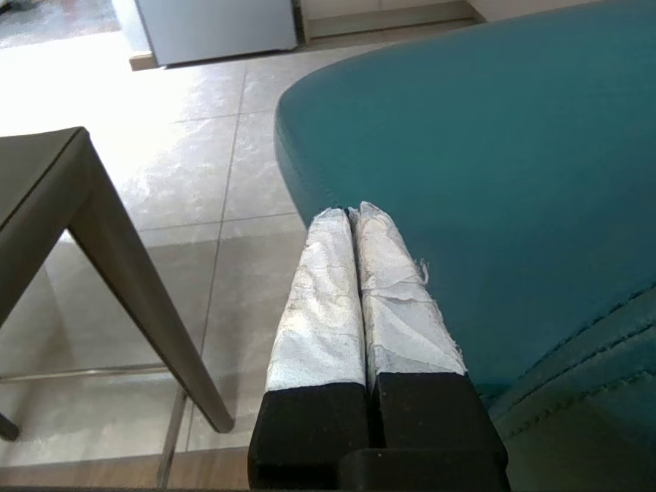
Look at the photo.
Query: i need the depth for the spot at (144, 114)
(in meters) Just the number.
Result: 1.758
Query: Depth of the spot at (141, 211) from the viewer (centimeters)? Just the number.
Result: 130.0
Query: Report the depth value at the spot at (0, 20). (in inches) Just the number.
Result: 119.7
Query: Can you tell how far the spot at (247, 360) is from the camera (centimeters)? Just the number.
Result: 91.8
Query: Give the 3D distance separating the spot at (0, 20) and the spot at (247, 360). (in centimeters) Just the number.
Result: 341.9
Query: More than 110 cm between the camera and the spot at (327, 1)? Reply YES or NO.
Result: YES
